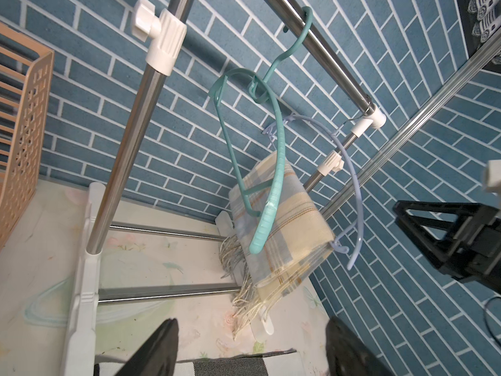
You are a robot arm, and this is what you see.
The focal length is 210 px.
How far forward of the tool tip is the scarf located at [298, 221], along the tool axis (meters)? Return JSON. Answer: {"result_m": 0.281}
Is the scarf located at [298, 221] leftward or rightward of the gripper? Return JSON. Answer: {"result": "right"}
